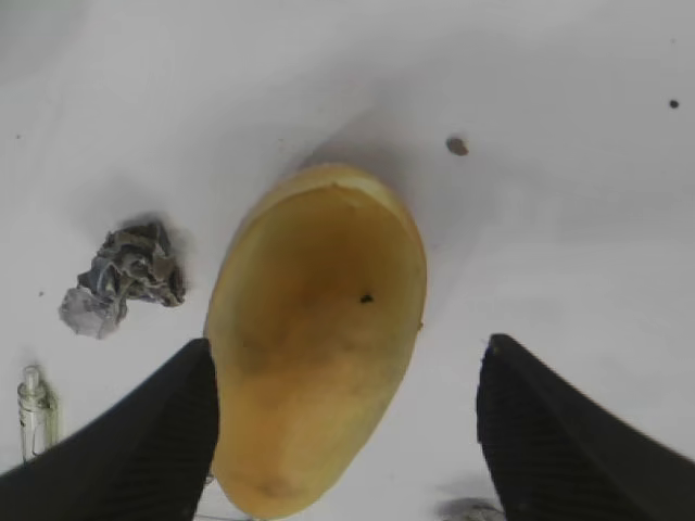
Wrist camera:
The surface at [420, 219] appears at a camera distance of 17 centimetres.
The camera is separated from the surface at [58, 472] by 7 centimetres.
The z-distance from the camera to the surface at [364, 312] is 12 centimetres.
The depth at the surface at [651, 130] is 15 centimetres.
From the look of it, the surface at [350, 371] is 13 centimetres from the camera.
